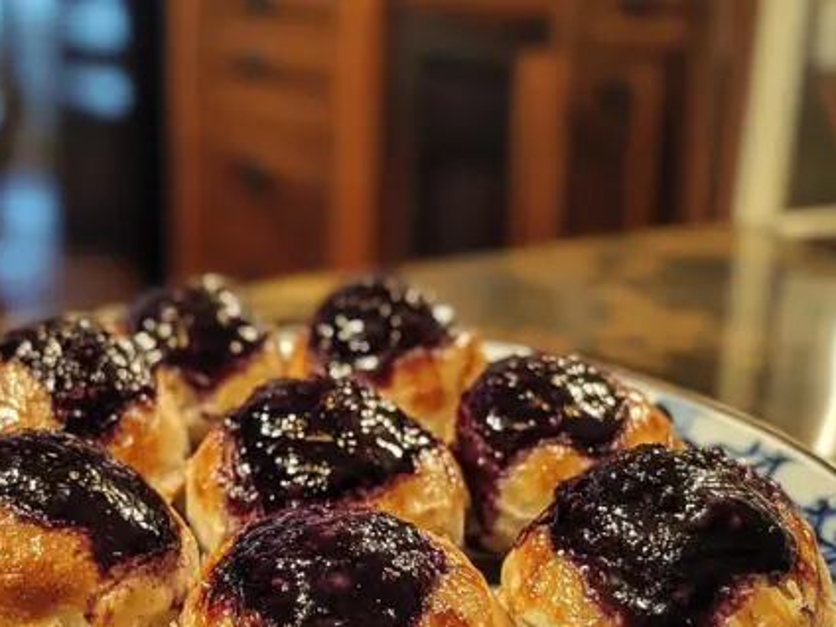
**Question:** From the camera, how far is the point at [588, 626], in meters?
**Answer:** Approximately 0.387 m.

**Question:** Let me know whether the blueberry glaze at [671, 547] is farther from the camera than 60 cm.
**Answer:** No

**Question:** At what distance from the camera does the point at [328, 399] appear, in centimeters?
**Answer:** Approximately 43.1 cm.

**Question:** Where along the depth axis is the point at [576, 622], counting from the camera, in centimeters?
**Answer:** Roughly 38.8 cm from the viewpoint.

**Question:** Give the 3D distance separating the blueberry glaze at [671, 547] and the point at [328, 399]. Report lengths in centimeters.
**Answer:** roughly 8.7 cm

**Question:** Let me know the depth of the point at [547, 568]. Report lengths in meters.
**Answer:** Around 0.396 m.

